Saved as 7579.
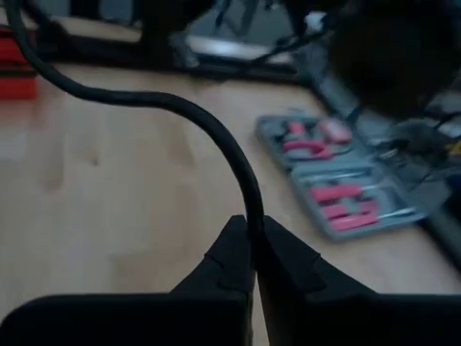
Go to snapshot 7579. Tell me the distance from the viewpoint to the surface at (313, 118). 0.620 m
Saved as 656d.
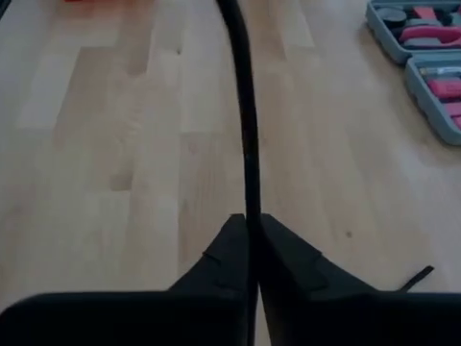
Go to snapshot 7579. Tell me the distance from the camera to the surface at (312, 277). 0.063 m
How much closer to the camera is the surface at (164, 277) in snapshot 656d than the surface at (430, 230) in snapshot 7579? 0.262 m
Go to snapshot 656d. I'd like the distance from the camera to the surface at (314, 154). 0.315 m
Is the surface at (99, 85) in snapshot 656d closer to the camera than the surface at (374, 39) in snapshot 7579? No
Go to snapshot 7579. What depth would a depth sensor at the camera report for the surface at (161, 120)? 0.503 m
